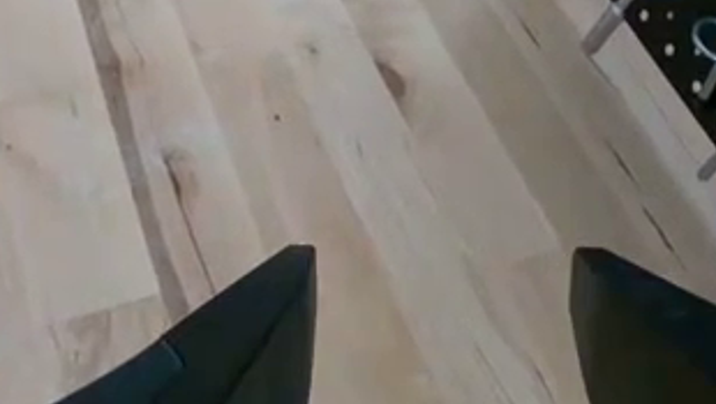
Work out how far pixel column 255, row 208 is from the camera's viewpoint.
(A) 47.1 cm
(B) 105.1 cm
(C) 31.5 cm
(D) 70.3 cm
C
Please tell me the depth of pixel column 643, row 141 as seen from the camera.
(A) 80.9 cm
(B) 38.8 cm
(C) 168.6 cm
B
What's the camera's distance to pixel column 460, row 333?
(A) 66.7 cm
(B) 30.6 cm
B
